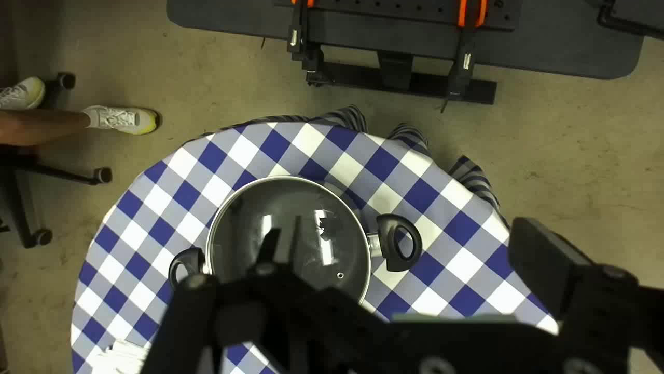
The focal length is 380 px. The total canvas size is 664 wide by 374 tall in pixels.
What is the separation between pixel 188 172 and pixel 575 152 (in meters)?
1.199

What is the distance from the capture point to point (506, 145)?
128.4 cm

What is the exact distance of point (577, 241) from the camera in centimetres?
127.3

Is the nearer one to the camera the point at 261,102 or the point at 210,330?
the point at 210,330

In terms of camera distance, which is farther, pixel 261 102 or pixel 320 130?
pixel 261 102

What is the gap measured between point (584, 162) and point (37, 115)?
1772mm

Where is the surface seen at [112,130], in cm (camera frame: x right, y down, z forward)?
(-89.6, -23.1, 155.9)

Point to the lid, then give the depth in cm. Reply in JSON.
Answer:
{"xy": [295, 203], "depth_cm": 65.8}

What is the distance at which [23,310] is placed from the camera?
5.694 ft

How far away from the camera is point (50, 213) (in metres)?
1.657

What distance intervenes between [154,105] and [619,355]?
1.664 metres

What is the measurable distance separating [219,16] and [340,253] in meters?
0.416

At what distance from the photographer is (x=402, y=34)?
491 millimetres

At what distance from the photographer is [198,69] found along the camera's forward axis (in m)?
1.461

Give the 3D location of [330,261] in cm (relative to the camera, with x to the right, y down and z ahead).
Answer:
(-0.2, 12.8, 65.4)

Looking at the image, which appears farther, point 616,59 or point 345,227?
point 345,227

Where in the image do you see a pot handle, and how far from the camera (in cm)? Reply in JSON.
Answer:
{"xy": [385, 243], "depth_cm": 52.3}

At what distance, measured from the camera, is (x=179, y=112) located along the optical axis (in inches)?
58.84

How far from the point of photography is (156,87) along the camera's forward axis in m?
1.503
